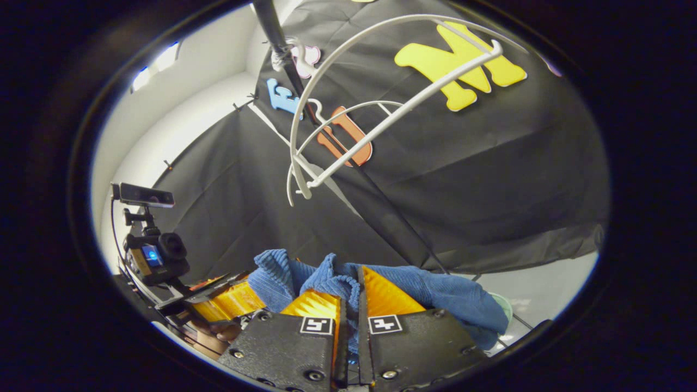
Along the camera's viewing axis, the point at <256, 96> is 0.83 meters out.
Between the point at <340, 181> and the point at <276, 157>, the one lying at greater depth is the point at <340, 181>.
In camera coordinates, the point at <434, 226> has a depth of 0.85 meters.
